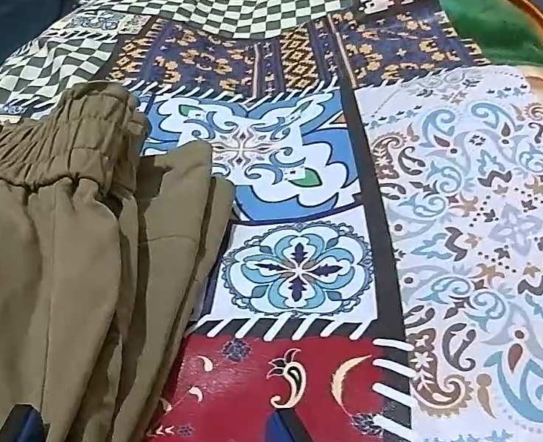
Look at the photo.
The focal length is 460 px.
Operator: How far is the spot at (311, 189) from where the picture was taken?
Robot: 9.0 in
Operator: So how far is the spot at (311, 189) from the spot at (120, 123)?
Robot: 3.8 in
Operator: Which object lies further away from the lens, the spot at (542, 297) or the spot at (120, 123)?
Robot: the spot at (120, 123)
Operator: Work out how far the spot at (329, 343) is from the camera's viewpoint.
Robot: 5.9 in
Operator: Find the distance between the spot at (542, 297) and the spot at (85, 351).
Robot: 6.0 in
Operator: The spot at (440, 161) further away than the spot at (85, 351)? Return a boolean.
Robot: true
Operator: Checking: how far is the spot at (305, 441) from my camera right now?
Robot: 3.7 in
